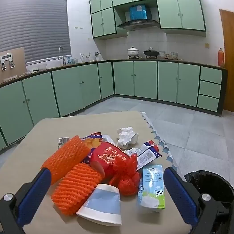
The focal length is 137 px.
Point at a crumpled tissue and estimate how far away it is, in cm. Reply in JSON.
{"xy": [127, 136], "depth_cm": 42.3}
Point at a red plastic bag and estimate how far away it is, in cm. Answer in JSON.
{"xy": [127, 181], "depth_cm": 26.4}
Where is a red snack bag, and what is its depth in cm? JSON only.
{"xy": [109, 159], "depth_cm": 30.0}
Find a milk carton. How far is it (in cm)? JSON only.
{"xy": [151, 188], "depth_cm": 25.1}
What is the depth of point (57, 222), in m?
0.223
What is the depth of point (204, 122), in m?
1.552
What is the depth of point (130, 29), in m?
2.346
